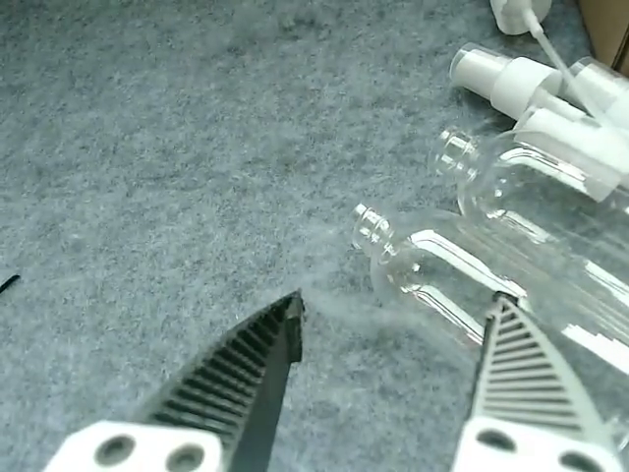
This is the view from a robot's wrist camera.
From where the picture was taken, the spot at pixel <368, 153> is about 19.8 centimetres away.
Of the spot at pixel <288, 86> and the spot at pixel <391, 164>, the one nearer the lens is the spot at pixel <391, 164>.
Measured in 3D, the distance from the spot at pixel <368, 153> to the spot at pixel <345, 180> is 1.6 centimetres.
